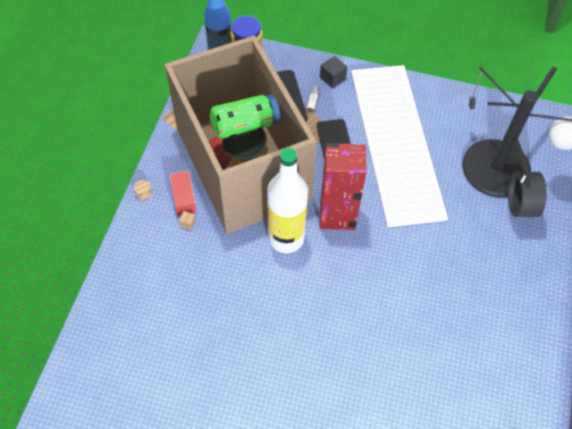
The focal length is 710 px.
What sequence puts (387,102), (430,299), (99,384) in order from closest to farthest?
(99,384) < (430,299) < (387,102)

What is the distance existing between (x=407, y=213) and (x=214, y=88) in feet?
1.644

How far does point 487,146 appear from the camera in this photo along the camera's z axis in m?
1.614

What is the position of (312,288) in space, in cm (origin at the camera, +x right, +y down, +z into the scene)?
(5.4, 15.0, 144.5)

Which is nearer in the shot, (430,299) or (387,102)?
(430,299)

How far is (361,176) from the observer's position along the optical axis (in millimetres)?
1334

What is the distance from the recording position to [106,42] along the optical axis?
279.6cm

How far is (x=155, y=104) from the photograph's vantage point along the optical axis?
264.4cm

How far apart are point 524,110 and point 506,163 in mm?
215

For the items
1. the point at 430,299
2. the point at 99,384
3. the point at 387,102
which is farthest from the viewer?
the point at 387,102

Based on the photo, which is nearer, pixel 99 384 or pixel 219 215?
pixel 99 384

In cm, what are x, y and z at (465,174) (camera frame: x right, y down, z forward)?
(40.0, -8.9, 158.2)

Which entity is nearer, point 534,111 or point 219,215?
point 219,215

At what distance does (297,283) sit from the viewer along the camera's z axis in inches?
57.07

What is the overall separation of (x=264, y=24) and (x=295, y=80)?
1234 mm

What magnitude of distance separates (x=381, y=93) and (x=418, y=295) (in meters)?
0.515

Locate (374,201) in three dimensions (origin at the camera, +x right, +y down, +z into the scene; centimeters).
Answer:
(19.4, -2.8, 155.2)

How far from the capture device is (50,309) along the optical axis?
2.227m

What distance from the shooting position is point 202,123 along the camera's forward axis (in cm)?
164.5

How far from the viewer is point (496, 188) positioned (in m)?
1.557

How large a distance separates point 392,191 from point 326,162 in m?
0.272

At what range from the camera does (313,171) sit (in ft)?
4.741

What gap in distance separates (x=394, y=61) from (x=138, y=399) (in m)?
1.859
